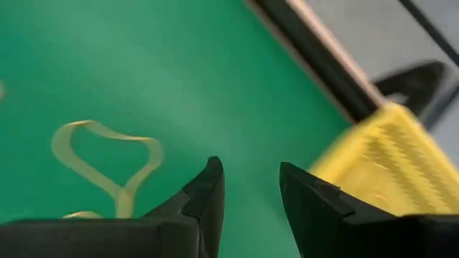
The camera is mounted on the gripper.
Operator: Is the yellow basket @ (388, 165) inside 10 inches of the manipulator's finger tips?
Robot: yes
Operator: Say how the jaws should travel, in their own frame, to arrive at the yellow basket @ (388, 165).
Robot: right by 5.3 inches; down by 2.0 inches; forward by 3.8 inches
